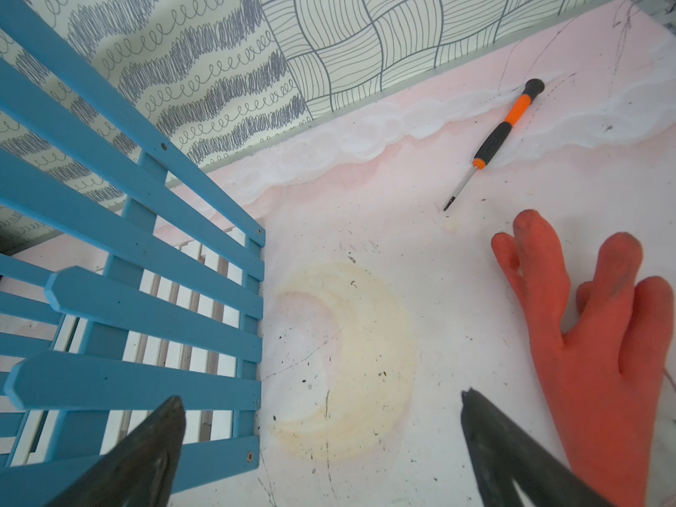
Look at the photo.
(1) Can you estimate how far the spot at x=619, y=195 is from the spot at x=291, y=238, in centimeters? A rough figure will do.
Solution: 27 centimetres.
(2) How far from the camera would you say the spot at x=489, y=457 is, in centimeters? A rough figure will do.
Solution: 9 centimetres.
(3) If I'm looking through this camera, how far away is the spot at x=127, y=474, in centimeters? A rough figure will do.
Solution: 7 centimetres.
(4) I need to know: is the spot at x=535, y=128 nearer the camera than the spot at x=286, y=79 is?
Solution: Yes.
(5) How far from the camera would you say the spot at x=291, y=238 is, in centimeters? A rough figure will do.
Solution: 31 centimetres.
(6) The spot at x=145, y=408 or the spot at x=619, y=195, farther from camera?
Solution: The spot at x=619, y=195.
